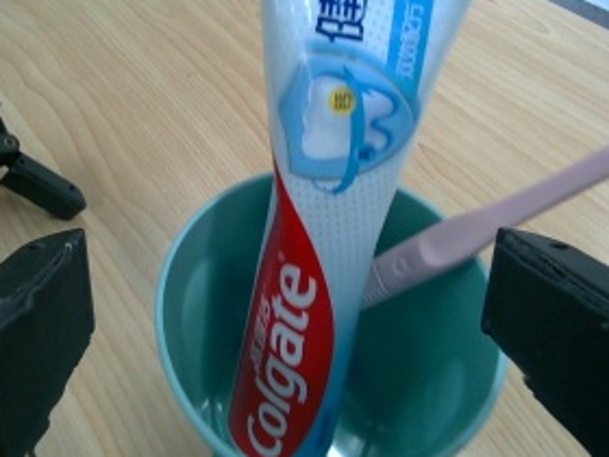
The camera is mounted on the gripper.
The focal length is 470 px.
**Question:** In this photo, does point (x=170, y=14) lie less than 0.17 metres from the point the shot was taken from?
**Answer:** No.

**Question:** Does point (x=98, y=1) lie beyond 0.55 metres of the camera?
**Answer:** No.

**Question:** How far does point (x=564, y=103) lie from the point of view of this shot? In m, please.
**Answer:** 0.332 metres.

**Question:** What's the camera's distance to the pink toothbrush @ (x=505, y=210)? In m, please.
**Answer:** 0.119 metres.

